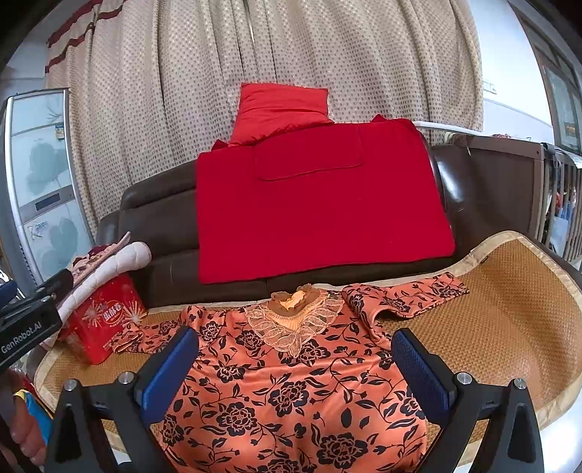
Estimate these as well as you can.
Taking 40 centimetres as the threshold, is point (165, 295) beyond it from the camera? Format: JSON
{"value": true}

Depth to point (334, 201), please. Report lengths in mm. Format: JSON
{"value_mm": 731}

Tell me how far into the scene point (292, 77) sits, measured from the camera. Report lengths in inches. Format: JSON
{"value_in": 36}

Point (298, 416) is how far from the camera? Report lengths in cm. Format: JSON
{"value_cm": 29}

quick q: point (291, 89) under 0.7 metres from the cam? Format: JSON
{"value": false}

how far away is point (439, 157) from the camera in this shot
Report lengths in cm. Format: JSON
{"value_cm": 83}

